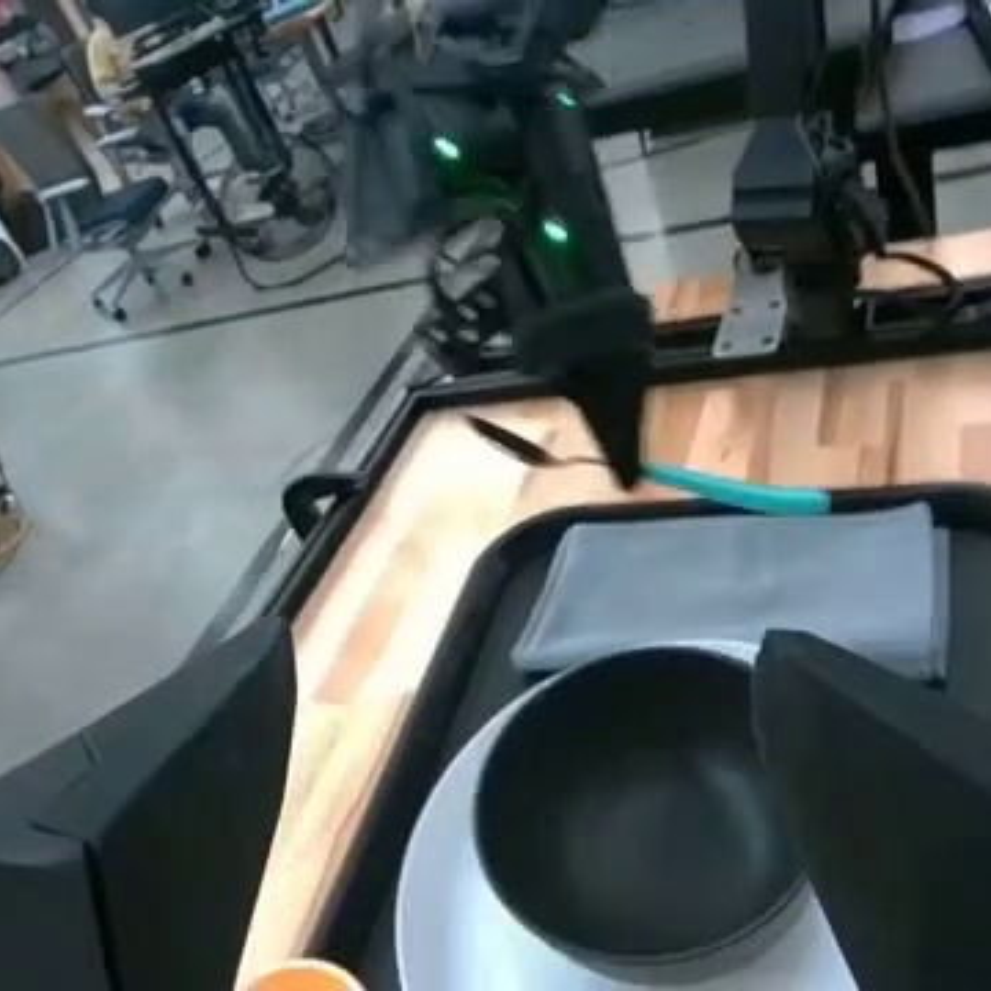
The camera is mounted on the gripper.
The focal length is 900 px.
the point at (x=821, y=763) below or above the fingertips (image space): Below.
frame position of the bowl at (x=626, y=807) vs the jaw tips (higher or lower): Lower.
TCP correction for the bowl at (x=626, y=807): Right 3.1 inches, down 9.1 inches.
